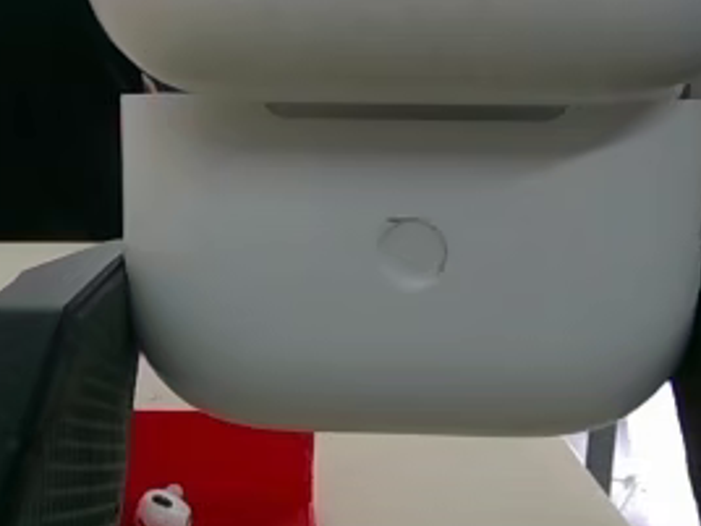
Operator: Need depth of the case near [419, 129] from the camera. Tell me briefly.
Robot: Depth: 8.4 cm.
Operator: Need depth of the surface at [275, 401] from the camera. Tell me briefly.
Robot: Depth: 9.0 cm.
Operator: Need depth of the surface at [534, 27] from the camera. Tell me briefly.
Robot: Depth: 7.3 cm.
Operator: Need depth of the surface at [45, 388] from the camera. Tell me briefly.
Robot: Depth: 7.1 cm.
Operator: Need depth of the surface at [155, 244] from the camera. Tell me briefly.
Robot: Depth: 8.9 cm.
